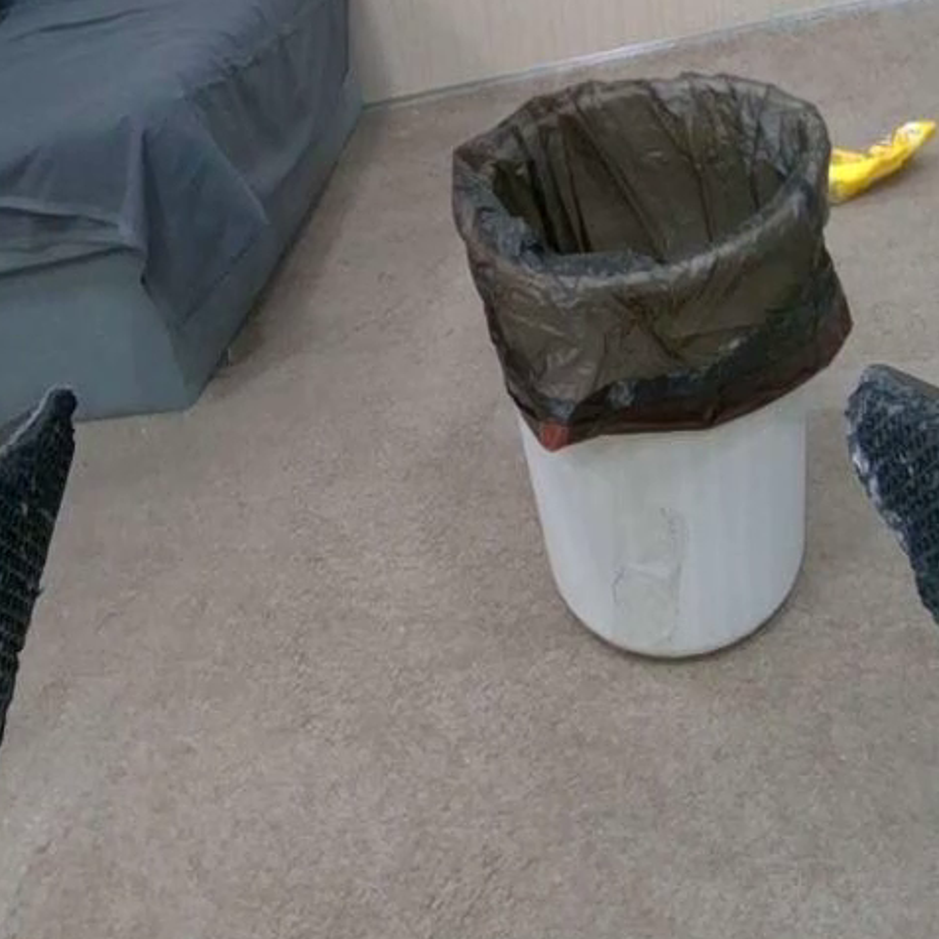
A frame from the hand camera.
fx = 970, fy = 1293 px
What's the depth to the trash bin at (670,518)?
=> about 648 millimetres
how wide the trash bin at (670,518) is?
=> about 212 millimetres
